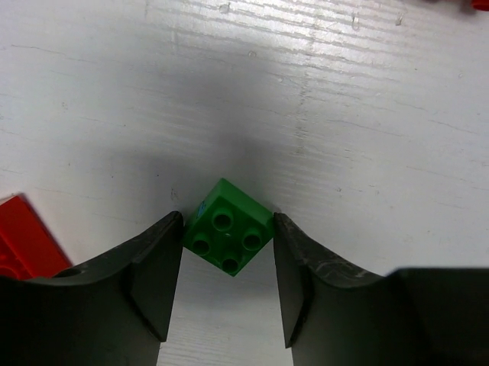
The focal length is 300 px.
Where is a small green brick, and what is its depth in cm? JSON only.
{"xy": [228, 229], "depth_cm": 12.7}
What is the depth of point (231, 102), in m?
0.129
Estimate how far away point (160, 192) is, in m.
0.146
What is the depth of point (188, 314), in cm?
17.7
